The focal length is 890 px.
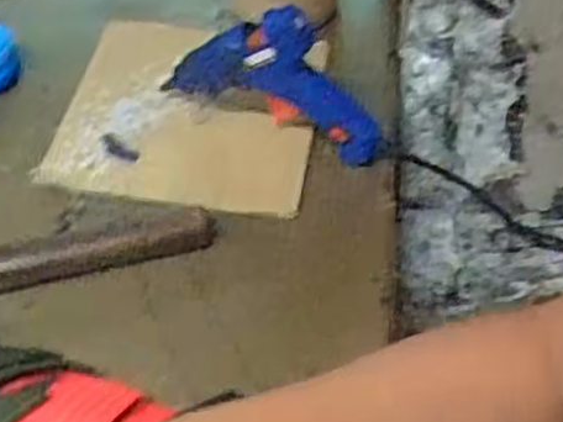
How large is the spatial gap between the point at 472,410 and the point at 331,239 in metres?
0.166

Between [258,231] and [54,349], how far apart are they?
5.03 inches

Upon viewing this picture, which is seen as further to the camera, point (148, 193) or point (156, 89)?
point (156, 89)

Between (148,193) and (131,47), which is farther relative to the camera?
(131,47)

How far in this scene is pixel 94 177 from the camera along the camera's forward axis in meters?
0.533

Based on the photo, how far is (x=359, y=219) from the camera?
20.50 inches

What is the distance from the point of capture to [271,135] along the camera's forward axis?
56.0cm

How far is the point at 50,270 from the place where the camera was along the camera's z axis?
47.4 cm

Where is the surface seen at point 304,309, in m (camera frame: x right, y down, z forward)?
(0.012, 0.052, 0.477)

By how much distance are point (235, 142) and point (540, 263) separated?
8.94 inches

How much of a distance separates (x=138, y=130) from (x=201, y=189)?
63 mm

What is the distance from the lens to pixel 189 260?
1.580ft

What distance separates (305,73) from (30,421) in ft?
0.814

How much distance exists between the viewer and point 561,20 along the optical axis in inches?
18.04

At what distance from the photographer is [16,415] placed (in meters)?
0.383

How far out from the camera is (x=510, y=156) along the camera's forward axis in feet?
1.757

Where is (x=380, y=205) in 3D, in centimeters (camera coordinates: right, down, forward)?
(5.8, -0.3, 52.4)

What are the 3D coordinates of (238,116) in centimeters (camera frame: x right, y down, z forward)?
(-2.7, -6.1, 56.7)

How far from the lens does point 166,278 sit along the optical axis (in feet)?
1.566

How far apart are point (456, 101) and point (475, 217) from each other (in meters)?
0.076
